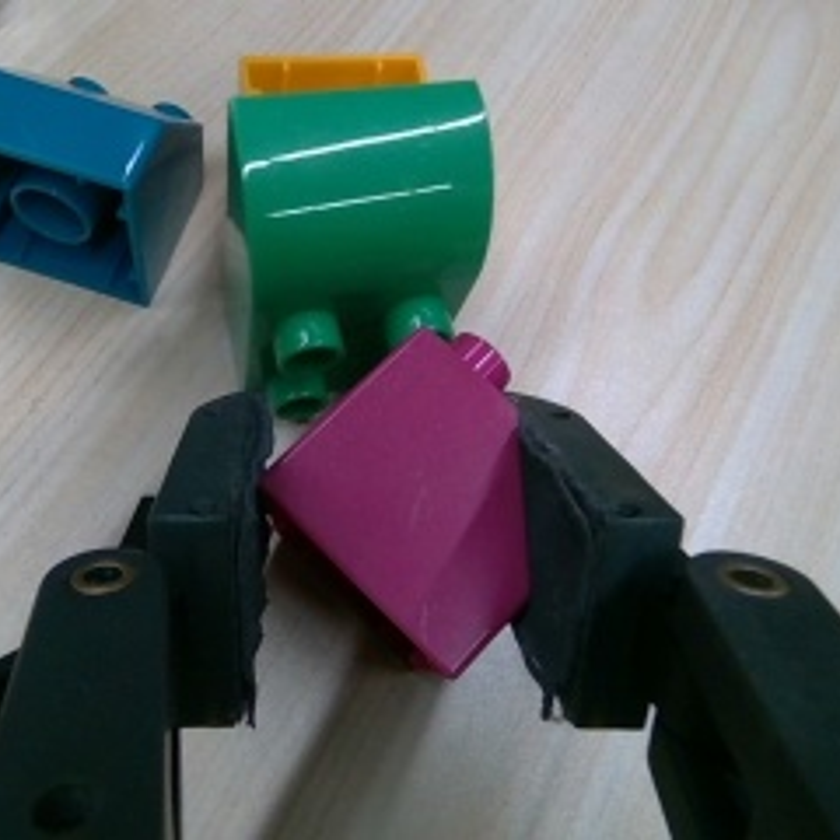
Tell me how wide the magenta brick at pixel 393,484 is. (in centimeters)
A gripper closing on the magenta brick at pixel 393,484 needs an opening of about 2.8cm.
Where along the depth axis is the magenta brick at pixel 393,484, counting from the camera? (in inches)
From the lens, the magenta brick at pixel 393,484 is about 3.3in away.
